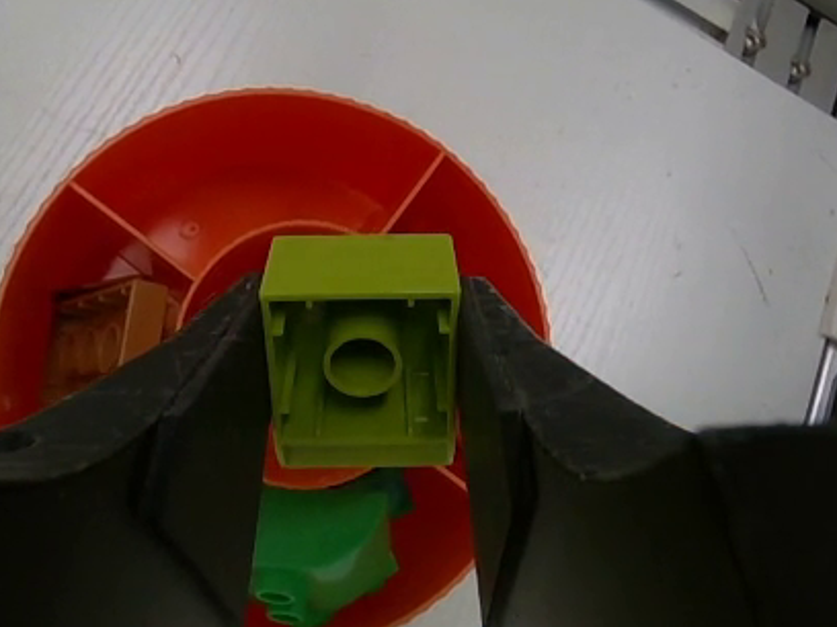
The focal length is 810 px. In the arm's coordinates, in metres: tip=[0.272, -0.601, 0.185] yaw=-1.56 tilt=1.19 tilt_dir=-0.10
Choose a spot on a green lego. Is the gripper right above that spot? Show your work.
Green lego: pixel (357, 308)
Where the gripper would land: (362, 293)
Offset right in the picture ≈ -0.004 m
Offset up in the picture ≈ -0.005 m
Picture right, in the arm's axes = (cos(yaw), sin(yaw)) = (cos(-1.56), sin(-1.56)) = (0.011, -1.000)
Picture up, in the arm's axes = (-sin(yaw), cos(yaw)) = (1.000, 0.011)
Move = offset right × picture right + offset up × picture up = -0.004 × (0.011, -1.000) + (-0.005) × (1.000, 0.011) = (-0.005, 0.004) m
Target = tip + move = (0.272, -0.601) + (-0.005, 0.004) = (0.267, -0.597) m
Length of the move = √((-0.005)² + 0.004²) = 0.006 m
Lined up (within 0.02 m)? 0.006 < 0.02, so yes
